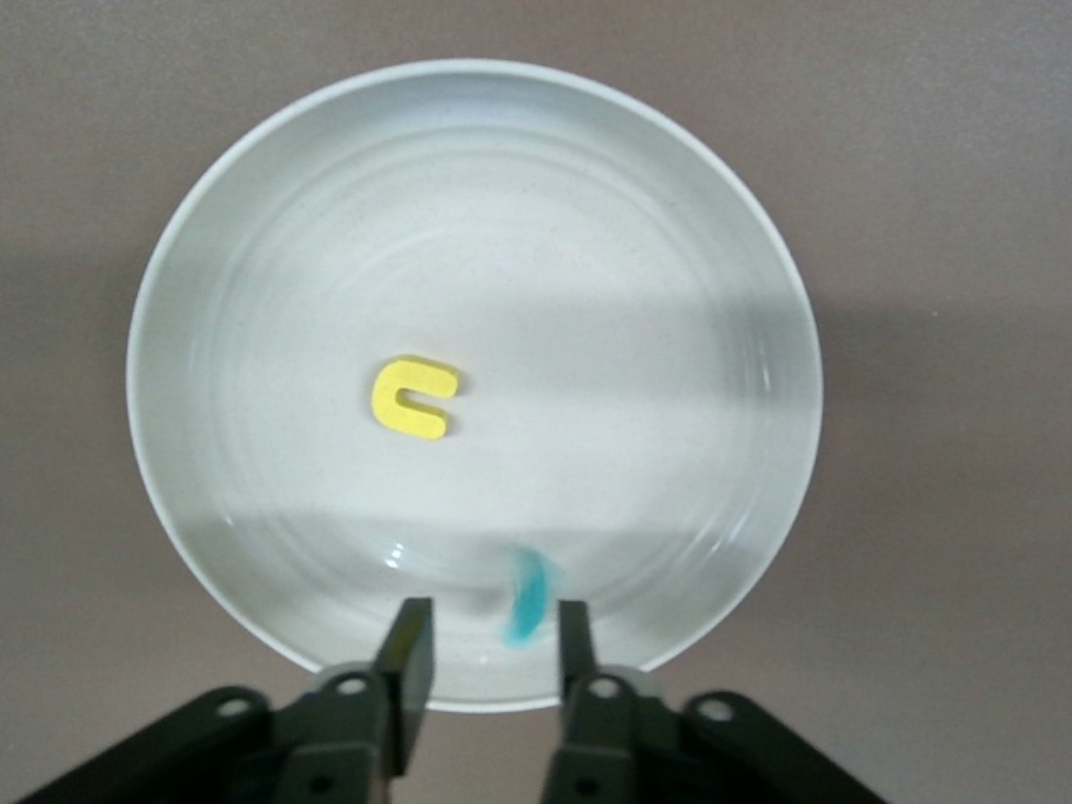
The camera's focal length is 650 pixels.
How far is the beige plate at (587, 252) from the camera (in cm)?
18.2
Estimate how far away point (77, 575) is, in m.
0.228
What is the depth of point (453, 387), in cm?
20.0
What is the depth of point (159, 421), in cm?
18.6
